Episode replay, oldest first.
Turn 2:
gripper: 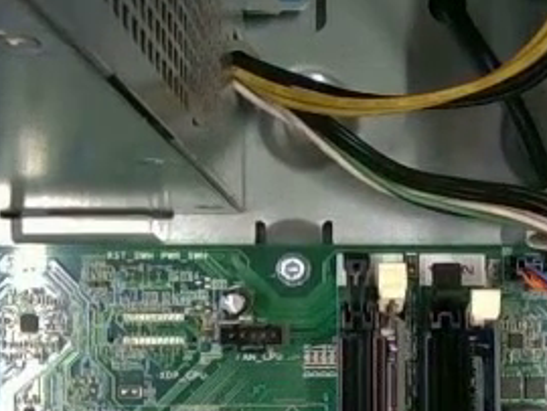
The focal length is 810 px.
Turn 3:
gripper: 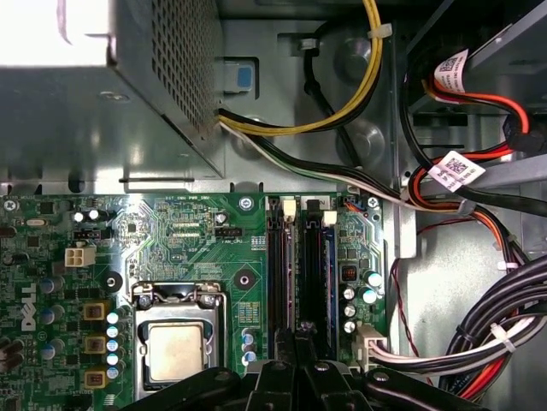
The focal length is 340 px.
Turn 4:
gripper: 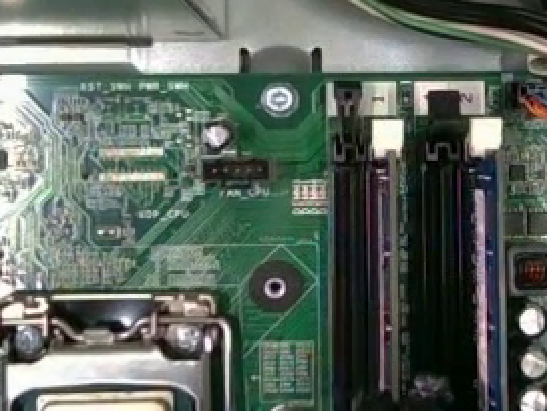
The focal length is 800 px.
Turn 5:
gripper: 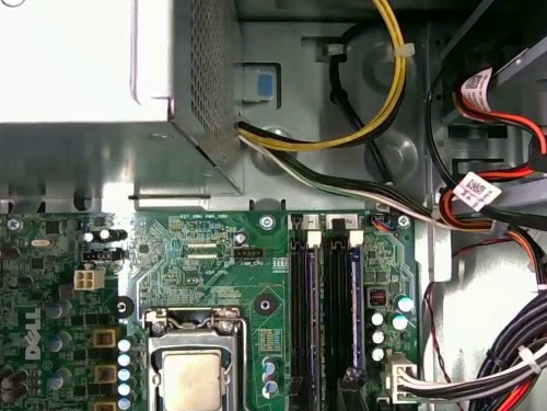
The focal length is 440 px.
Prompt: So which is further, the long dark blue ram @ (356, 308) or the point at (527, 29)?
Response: long dark blue ram @ (356, 308)

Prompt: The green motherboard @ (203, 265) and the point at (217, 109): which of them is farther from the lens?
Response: green motherboard @ (203, 265)

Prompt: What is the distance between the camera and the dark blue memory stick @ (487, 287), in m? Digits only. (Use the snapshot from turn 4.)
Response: 0.166

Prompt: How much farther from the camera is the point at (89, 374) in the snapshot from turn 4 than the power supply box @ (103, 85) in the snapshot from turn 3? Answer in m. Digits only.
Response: 0.127

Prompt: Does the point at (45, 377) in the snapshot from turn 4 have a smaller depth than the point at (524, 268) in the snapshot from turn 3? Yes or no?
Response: no

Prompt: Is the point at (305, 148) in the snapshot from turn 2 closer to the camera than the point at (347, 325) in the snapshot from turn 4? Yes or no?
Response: no

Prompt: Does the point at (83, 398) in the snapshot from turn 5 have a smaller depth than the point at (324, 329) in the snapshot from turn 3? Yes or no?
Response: no

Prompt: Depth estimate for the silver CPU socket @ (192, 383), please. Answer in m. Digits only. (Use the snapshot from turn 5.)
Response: 0.220

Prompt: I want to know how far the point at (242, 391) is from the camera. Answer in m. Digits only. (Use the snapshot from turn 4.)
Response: 0.191

